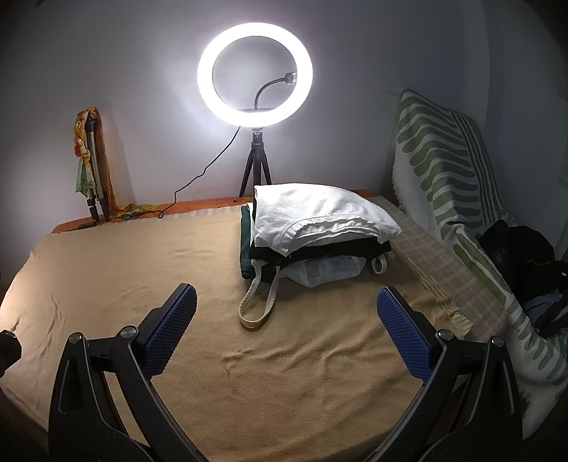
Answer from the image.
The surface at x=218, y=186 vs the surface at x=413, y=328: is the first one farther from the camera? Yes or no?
yes

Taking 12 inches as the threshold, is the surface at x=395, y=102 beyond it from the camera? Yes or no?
yes

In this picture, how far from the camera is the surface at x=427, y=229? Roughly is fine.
21 inches

